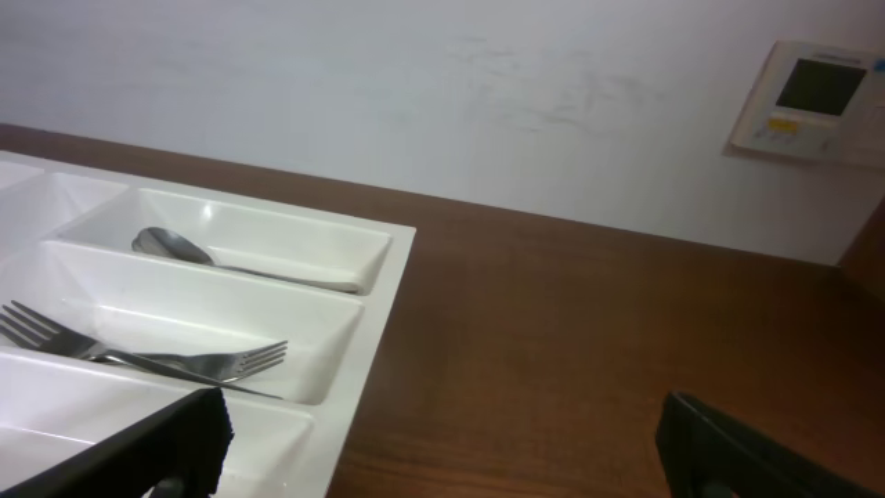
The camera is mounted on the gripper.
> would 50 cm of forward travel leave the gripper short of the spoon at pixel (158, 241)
No
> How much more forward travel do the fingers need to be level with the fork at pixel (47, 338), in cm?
16.7
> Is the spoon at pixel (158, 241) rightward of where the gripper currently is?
No
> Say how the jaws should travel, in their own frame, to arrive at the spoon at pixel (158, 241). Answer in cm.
left 25.5 / down 9.1 / forward 29.4
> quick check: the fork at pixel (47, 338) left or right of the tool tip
left
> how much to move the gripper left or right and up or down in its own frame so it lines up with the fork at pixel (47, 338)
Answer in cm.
left 25.8 / down 10.5
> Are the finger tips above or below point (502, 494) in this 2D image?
Above
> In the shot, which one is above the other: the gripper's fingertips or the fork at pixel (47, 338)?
The fork at pixel (47, 338)
